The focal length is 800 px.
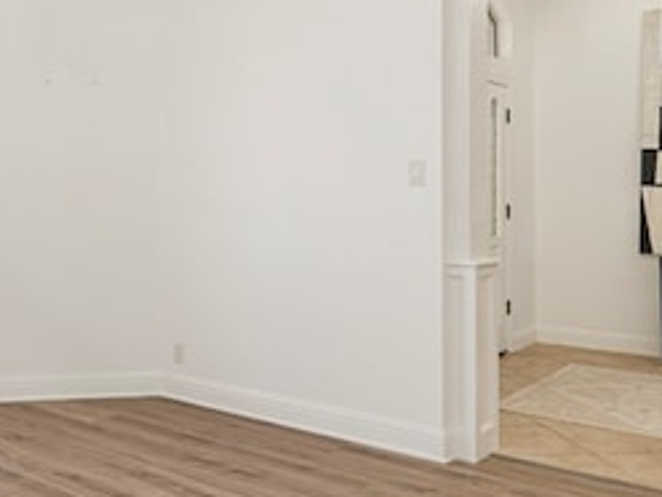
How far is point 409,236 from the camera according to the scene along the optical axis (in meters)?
4.10

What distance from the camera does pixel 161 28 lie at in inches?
194

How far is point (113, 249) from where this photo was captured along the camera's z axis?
490 cm

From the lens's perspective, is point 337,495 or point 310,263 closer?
point 337,495

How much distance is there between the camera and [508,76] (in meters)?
6.62

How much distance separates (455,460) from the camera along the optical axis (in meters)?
4.07

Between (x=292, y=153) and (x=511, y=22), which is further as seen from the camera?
(x=511, y=22)

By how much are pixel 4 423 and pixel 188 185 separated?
1.75 metres

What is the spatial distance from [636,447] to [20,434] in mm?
3141

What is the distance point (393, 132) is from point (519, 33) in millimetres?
3112

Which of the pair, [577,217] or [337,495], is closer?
[337,495]

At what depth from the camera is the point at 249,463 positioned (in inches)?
153

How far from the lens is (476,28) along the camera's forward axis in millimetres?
3961

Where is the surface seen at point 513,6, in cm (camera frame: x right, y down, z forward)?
(144, -198, 664)

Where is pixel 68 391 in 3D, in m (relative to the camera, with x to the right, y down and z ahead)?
(-1.64, 0.88, 4.83)

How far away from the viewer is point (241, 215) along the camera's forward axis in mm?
4689

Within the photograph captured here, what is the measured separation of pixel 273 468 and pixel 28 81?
105 inches

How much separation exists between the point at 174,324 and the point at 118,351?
1.29 ft

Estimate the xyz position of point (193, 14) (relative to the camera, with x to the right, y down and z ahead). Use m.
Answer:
(-0.87, -1.47, 4.82)

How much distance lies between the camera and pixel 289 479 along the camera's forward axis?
370 centimetres

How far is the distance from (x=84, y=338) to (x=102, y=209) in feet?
2.65

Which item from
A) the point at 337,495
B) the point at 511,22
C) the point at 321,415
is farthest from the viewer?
the point at 511,22

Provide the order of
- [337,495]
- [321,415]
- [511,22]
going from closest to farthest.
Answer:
[337,495] < [321,415] < [511,22]
